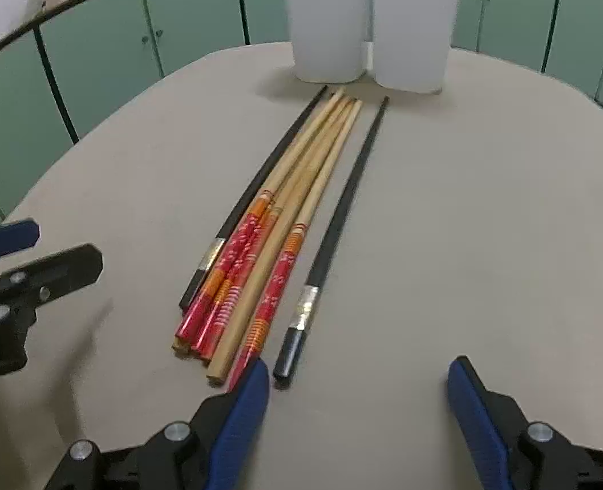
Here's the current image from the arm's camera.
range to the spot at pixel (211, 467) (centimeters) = 6.7
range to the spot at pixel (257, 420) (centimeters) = 10.2
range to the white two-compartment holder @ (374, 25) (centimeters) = 25.0
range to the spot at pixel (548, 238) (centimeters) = 14.8
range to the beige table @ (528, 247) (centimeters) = 14.6
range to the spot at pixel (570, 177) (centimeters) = 18.1
